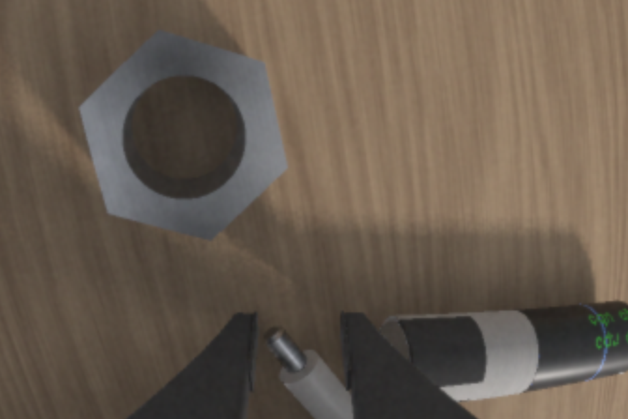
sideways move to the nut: 2.3 cm left
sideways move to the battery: 4.9 cm right
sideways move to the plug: 0.3 cm right
